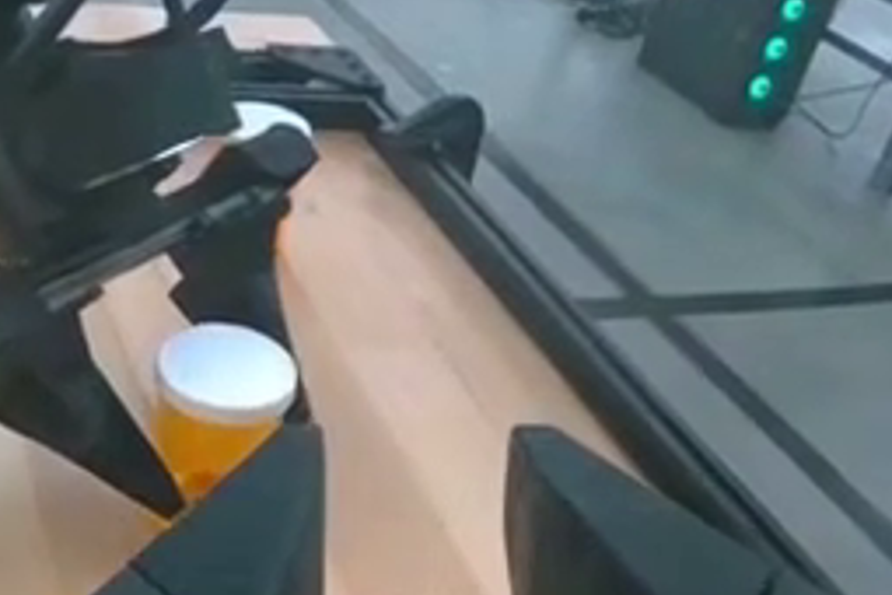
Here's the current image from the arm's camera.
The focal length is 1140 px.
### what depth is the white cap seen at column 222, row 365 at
Approximately 14.3 in.

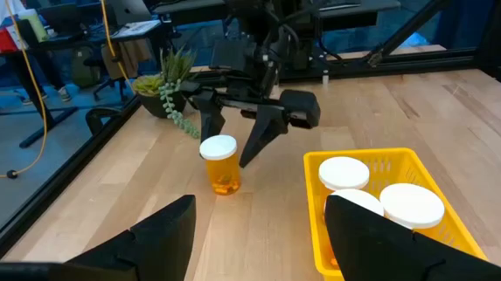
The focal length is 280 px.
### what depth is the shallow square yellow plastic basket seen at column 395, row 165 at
Approximately 12.2 in.

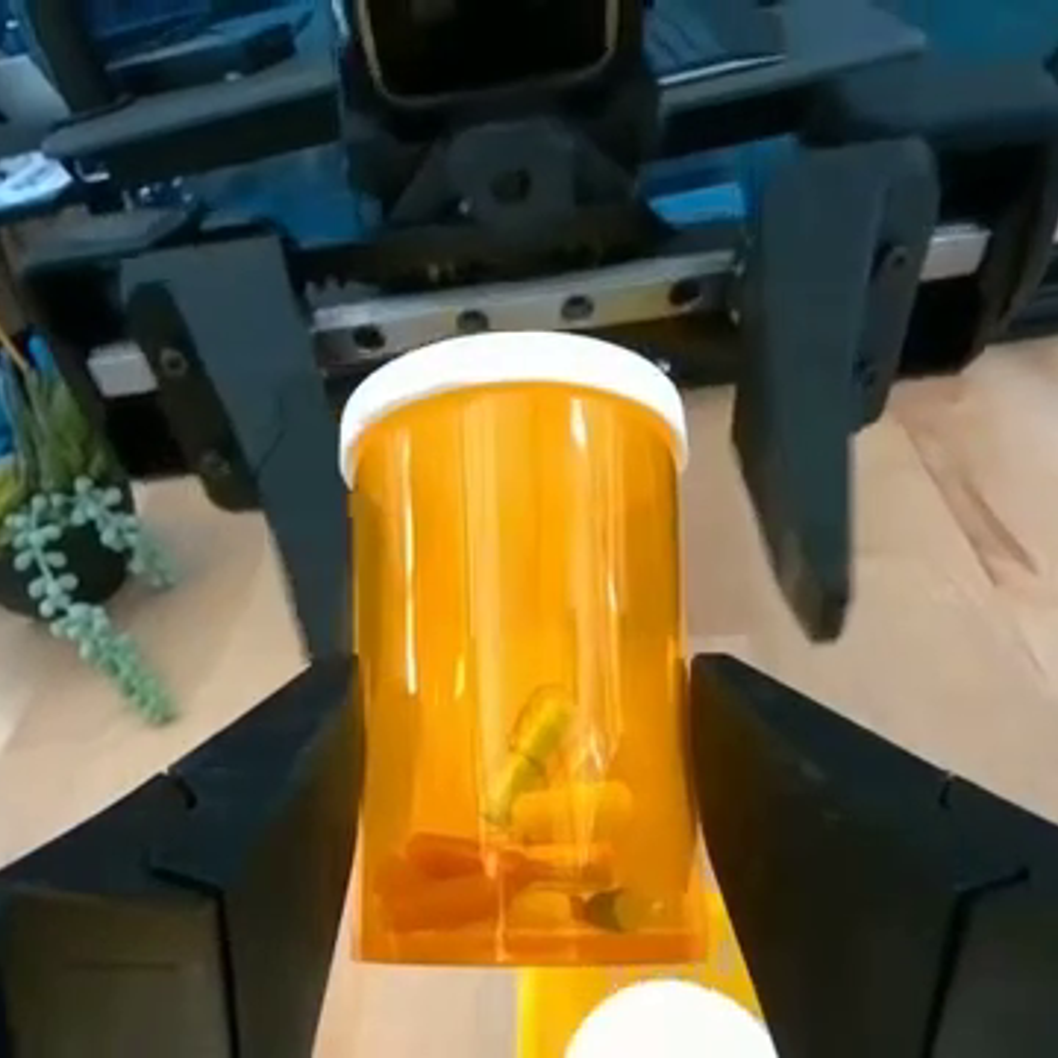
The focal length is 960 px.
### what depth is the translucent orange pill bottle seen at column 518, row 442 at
Approximately 4.1 in.

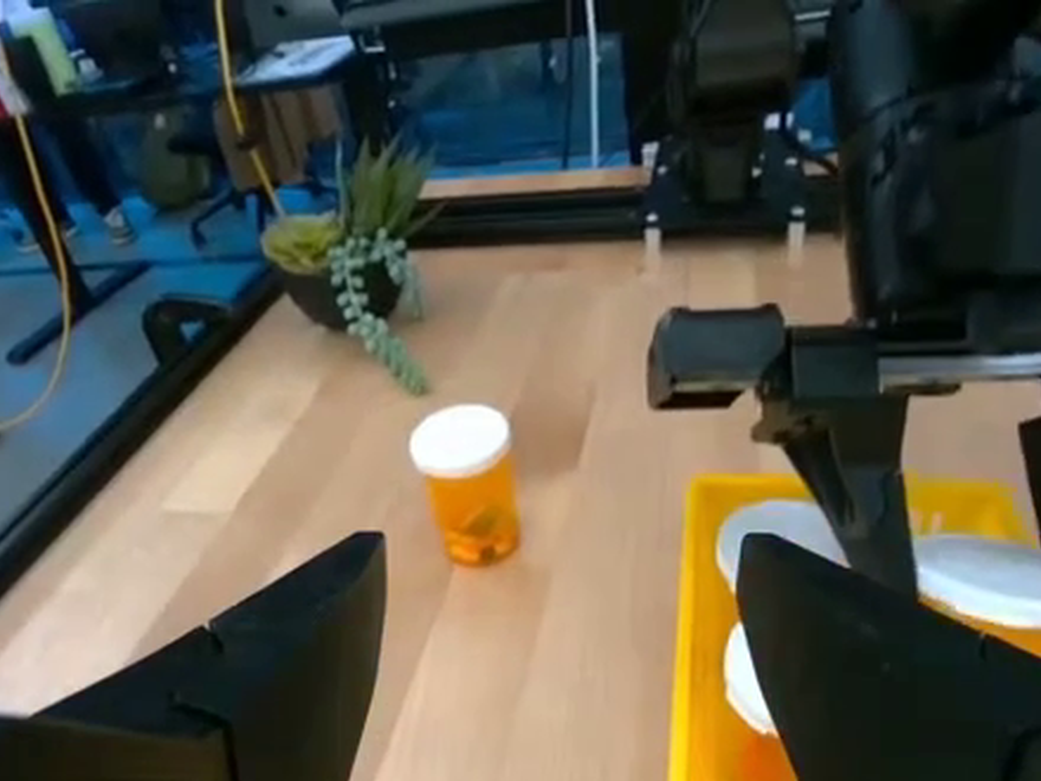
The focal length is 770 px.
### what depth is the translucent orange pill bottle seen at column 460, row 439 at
Approximately 13.7 in.

